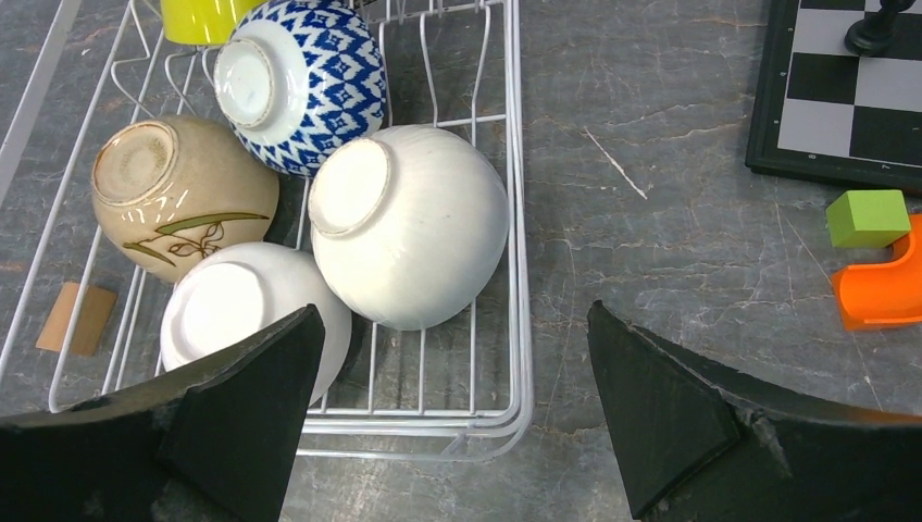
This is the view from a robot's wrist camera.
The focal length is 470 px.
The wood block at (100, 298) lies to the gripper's left.
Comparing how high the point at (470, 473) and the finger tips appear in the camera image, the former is lower.
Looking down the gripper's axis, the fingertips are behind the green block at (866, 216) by 9.3 cm.
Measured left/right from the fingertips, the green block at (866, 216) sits 21.7 cm right.
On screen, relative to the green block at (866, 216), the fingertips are lower.
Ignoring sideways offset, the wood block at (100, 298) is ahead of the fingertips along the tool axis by 11.8 cm.
